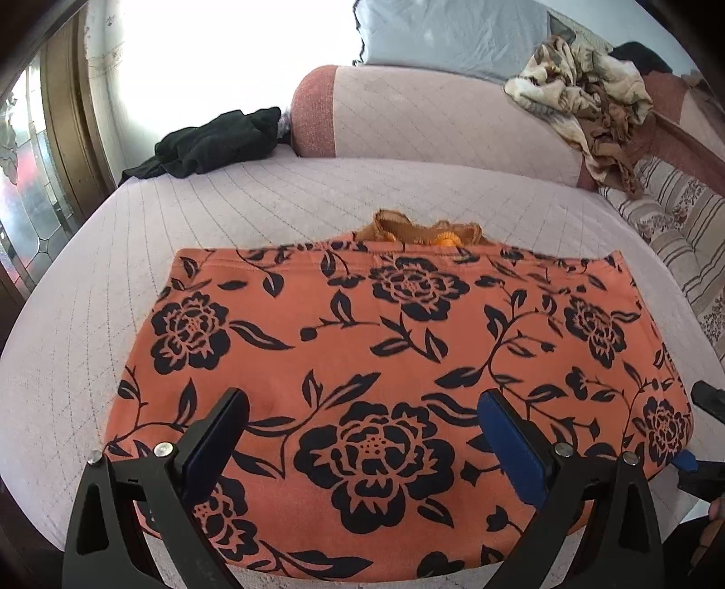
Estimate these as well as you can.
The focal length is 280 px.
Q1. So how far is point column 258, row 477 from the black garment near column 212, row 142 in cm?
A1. 55.6 centimeters

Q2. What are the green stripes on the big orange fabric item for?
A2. The orange fabric item has no green stripes; it has a dark floral pattern.

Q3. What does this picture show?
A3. It shows gripper fingers in front of an orange floral fabric item resting on a pale quilted seat, with cushions and crumpled cloths behind it.

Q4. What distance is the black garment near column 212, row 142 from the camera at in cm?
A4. 40.8 centimeters

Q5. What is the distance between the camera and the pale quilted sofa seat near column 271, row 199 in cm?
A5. 36.3 centimeters

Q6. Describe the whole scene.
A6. A large orange fabric item with dark flowers and leaves sits on a pale quilted surface, with dark gripper fingers in front of it. Behind it are a pale cushion with a pinkish end, a dark crumpled cloth on the left, and a heap of cream and brown cloth on the right. Patterned glass is visible at the left edge, and part of another dark gripper shows at the right.

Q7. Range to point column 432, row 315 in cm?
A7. 18.9 centimeters

